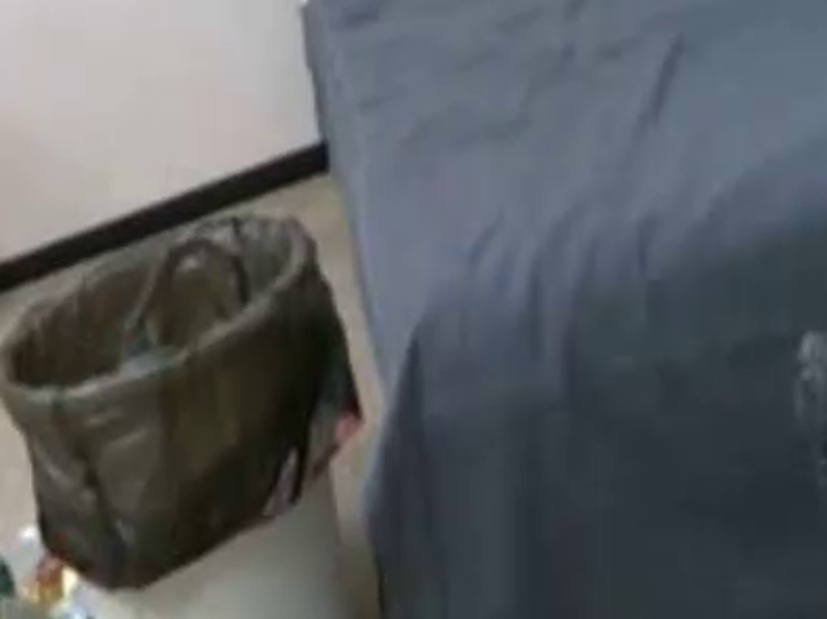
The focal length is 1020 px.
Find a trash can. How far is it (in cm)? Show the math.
Pixel: (179, 394)
Opposite edges: (48, 546), (332, 456)
Size in pixels = sqrt((332 - 48)^2 + (546 - 456)^2) = 298 px
Actual size ≈ 21.6 cm
Distance = focal length * actual size / size in pixels = 1020 * 21.6 / 298 = 73.9 cm
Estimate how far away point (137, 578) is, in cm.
70.9
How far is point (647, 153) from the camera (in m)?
0.598
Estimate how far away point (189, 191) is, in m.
2.018
